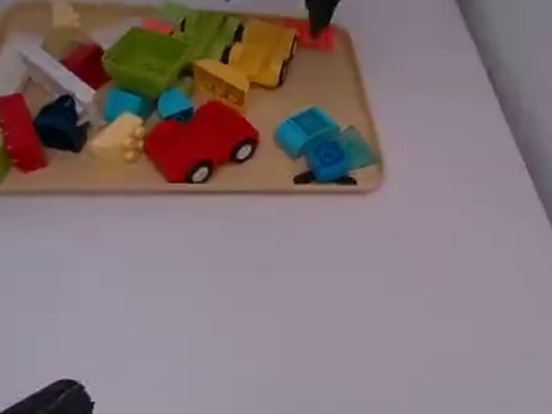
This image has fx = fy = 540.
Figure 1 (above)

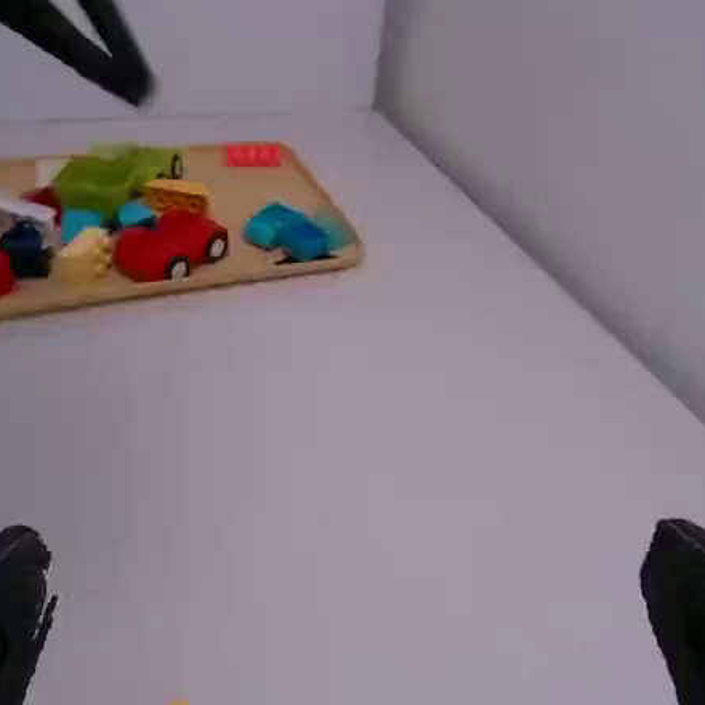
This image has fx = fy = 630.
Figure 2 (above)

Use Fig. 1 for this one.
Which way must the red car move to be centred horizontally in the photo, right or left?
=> right
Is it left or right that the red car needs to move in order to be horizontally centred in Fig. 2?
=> right
